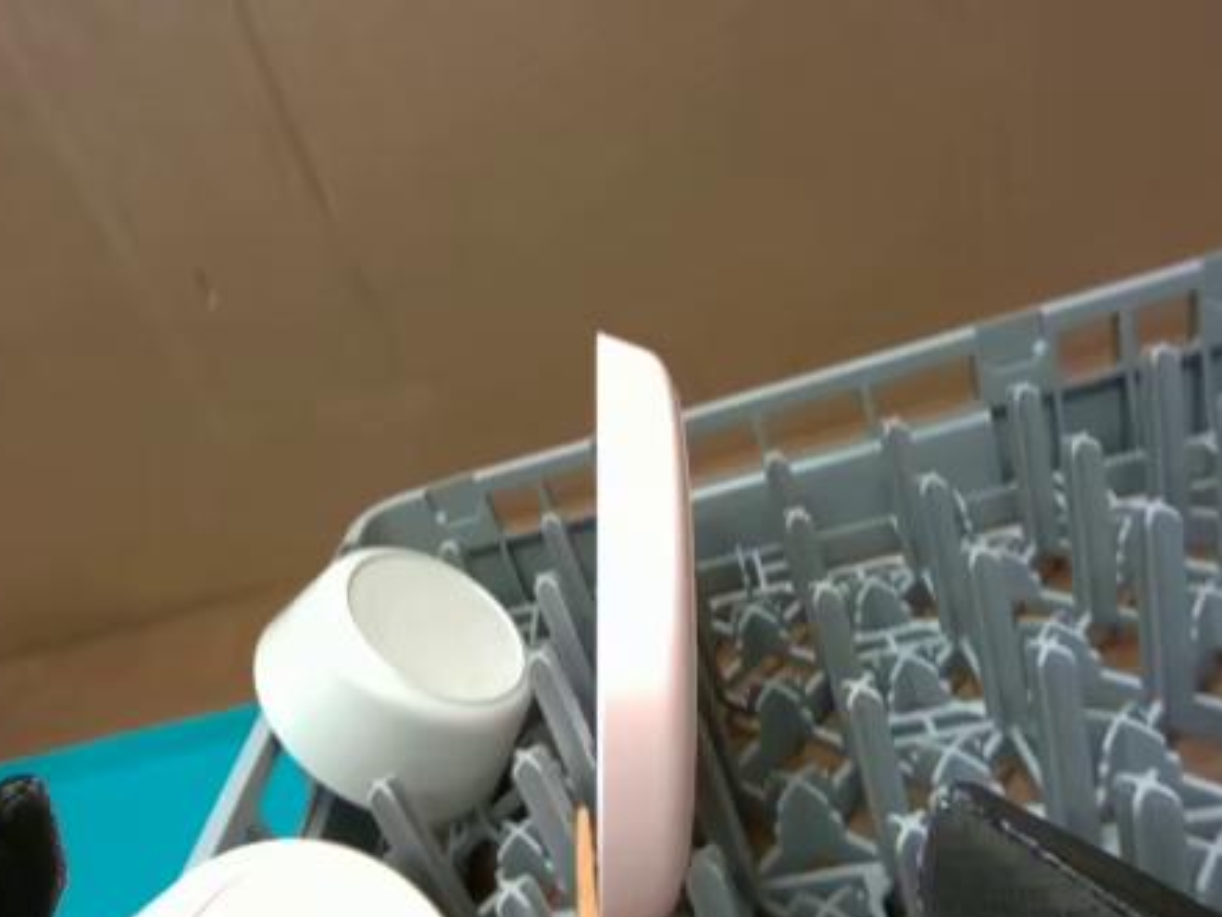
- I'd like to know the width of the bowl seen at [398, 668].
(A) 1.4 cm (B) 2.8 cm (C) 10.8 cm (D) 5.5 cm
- (C) 10.8 cm
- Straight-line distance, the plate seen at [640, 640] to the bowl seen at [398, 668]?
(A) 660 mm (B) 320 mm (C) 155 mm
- (C) 155 mm
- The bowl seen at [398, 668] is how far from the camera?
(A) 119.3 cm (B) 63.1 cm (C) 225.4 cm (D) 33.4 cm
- (D) 33.4 cm
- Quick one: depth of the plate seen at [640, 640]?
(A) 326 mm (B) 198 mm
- (B) 198 mm
